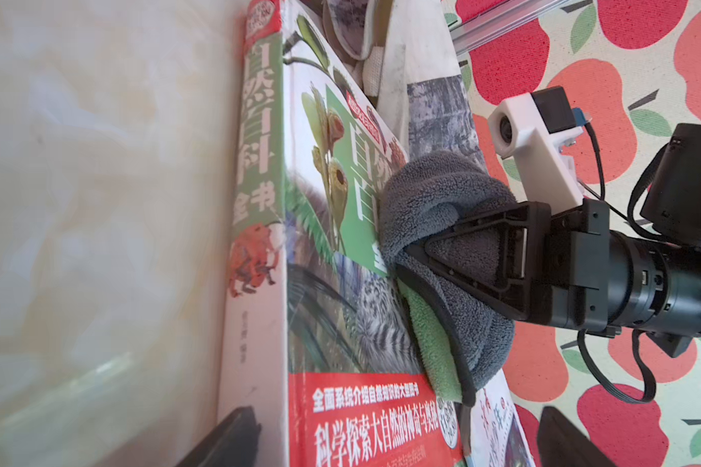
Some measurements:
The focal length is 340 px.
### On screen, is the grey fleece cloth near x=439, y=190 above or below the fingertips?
In the picture, the grey fleece cloth near x=439, y=190 is above the fingertips.

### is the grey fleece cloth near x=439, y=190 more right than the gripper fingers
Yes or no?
Yes.

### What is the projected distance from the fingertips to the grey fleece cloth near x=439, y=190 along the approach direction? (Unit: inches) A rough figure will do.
Looks like 5 in.

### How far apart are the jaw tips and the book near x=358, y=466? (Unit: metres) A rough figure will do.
That's about 0.04 m.

